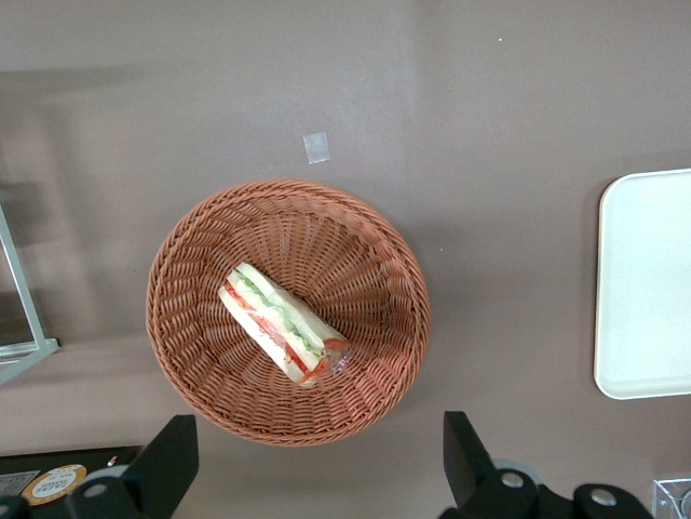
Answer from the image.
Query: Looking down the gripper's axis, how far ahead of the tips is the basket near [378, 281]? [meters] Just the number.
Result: 0.305
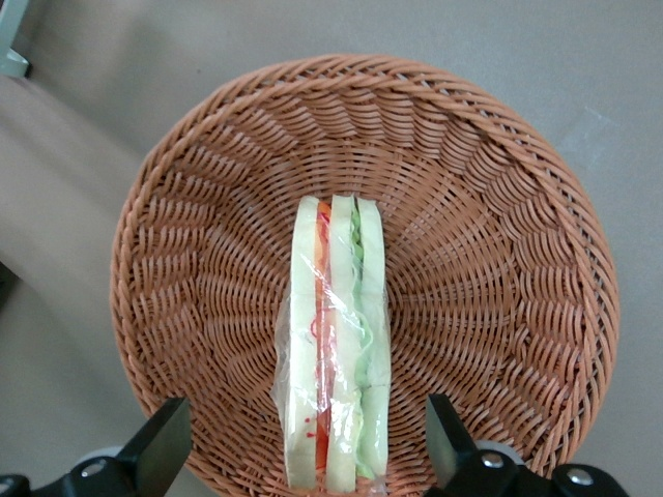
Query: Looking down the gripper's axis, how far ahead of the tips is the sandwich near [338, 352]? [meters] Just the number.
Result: 0.019
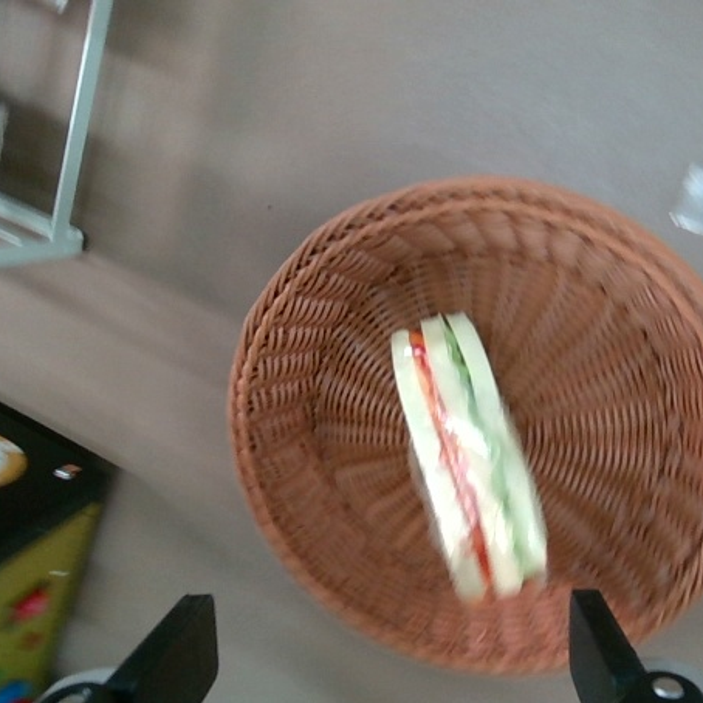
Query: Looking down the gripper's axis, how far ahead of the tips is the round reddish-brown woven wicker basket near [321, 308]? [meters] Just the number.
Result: 0.198
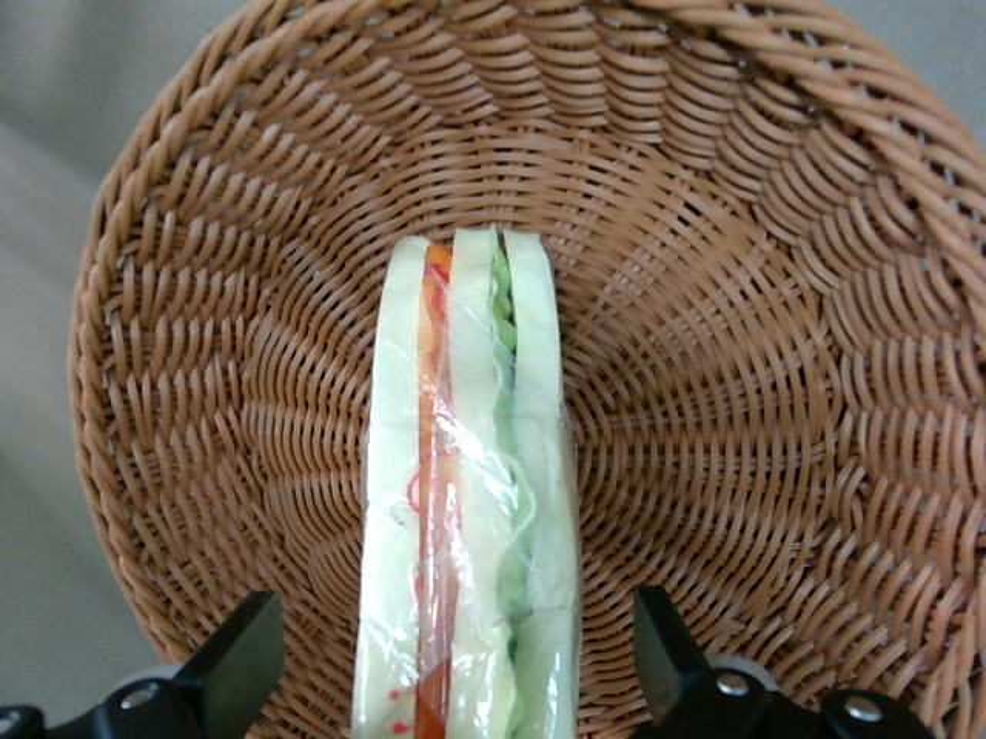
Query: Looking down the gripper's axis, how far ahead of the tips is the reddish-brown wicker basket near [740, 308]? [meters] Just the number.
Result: 0.036
